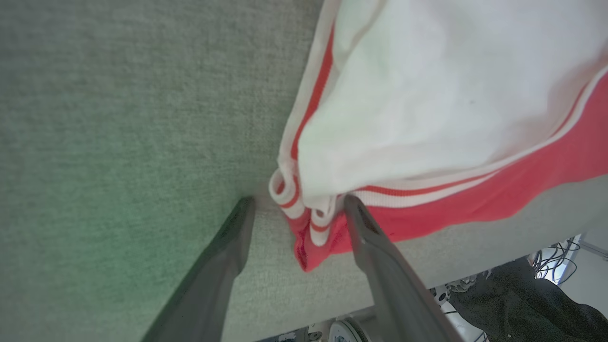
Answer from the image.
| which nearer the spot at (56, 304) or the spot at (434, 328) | spot at (434, 328) |
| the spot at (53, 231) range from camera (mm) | 69 |
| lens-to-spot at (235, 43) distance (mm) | 66 |
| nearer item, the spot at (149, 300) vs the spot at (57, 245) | spot at (57, 245) |
